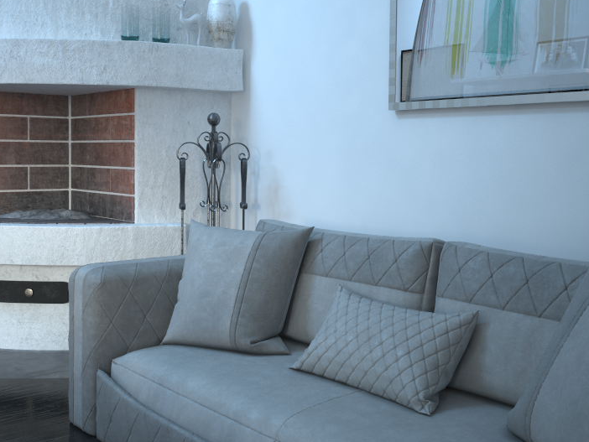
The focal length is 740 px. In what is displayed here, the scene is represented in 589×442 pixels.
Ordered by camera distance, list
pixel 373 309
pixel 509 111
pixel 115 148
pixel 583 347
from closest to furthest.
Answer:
pixel 583 347, pixel 373 309, pixel 509 111, pixel 115 148

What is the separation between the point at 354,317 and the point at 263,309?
1.38 feet

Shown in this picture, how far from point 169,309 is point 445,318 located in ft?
3.78

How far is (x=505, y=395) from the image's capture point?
2.06 meters

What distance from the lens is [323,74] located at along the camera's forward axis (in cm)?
357

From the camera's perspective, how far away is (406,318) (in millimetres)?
2204

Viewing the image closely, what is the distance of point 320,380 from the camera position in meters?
2.30

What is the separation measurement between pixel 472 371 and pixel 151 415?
101 cm

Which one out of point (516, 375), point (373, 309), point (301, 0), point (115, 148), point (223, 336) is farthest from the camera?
point (115, 148)

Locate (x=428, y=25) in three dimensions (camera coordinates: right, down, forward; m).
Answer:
(0.55, -0.80, 3.03)

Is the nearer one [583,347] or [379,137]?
[583,347]

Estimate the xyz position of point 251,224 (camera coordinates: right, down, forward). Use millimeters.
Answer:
(-236, 17, 4071)

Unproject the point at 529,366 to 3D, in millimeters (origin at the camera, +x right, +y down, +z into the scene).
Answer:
(625, 384, 2005)

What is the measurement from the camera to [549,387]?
170 centimetres

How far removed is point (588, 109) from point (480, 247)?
704 millimetres

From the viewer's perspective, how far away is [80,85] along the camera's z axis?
3.77 m

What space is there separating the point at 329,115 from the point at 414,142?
55cm

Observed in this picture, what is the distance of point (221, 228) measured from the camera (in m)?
2.83

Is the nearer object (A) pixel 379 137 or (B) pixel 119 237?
(A) pixel 379 137

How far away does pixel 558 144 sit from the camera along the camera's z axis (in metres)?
2.66

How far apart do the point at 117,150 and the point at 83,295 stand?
1.47m

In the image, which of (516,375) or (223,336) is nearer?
(516,375)

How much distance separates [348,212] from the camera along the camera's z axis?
3.49 m
